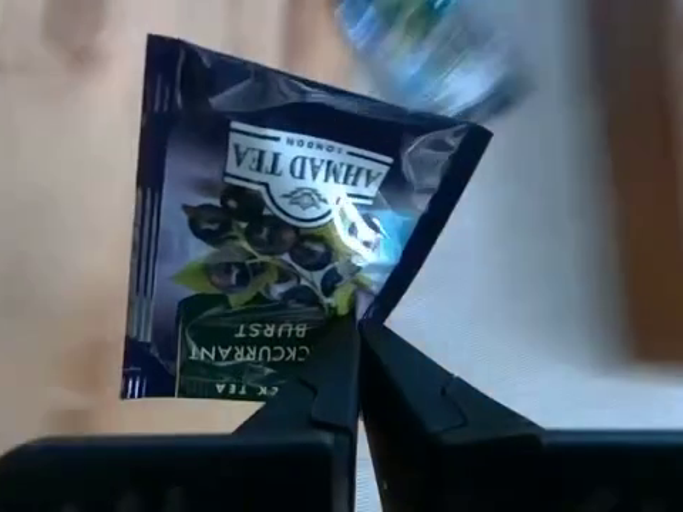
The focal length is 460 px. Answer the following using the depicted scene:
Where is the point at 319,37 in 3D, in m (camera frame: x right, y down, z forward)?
(-0.008, -0.080, 0.169)

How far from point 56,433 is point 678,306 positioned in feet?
0.770

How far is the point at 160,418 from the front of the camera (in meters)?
0.131

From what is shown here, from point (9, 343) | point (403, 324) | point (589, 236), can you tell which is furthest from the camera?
point (589, 236)

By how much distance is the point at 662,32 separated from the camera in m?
0.204

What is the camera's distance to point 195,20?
0.491ft

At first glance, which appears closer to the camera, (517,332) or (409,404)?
(409,404)

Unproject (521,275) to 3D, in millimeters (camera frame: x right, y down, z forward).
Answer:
(75, 8, 196)

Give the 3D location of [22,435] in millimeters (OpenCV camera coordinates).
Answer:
(-84, 47, 116)

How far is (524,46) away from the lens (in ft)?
0.703

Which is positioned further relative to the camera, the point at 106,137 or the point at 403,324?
the point at 403,324

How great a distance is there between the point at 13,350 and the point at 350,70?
0.465ft

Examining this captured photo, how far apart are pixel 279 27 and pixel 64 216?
97 millimetres

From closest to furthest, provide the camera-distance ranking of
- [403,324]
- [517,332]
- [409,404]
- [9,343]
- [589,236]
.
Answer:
[409,404] → [9,343] → [403,324] → [517,332] → [589,236]

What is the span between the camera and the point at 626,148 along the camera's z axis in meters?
0.215

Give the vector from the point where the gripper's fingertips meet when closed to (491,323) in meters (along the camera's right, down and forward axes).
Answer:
(0.054, 0.008, 0.077)

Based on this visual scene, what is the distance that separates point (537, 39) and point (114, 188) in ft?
0.647

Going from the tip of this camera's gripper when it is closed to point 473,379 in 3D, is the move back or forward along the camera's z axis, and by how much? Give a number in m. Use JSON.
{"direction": "forward", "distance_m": 0.070}

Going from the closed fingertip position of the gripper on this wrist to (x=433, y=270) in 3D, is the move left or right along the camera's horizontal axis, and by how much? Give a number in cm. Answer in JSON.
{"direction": "right", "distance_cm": 2.9}

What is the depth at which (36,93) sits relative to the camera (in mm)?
127

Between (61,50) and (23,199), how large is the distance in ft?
0.151

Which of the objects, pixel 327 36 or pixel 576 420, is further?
pixel 576 420

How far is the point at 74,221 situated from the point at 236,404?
0.236 ft

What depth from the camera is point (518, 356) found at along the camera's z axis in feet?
0.624

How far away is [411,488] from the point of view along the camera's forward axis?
0.068m

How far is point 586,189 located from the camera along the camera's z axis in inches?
8.66

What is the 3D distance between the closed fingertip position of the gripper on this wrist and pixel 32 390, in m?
0.090
